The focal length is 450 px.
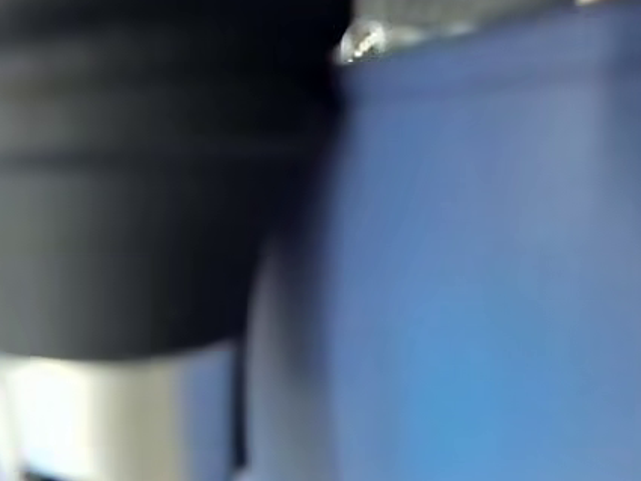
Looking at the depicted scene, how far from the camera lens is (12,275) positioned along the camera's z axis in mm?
103

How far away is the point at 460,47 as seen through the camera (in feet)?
0.316

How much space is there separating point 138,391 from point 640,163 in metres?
0.122

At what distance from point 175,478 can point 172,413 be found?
0.019 meters

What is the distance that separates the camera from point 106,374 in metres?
0.109

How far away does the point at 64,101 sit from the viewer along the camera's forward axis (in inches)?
3.59

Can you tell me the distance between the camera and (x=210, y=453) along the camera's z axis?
0.403ft

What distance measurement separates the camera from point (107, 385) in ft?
0.358

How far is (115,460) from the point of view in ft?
0.372

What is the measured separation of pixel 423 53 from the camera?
0.330ft

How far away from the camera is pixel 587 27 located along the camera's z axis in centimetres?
8.6

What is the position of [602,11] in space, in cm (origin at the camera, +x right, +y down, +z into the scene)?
(5.3, -4.3, 8.4)

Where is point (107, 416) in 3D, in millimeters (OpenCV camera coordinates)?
(-51, 43, 111)

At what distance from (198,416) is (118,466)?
2.2cm

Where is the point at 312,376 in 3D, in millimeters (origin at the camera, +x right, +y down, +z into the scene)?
(-2, 45, 150)
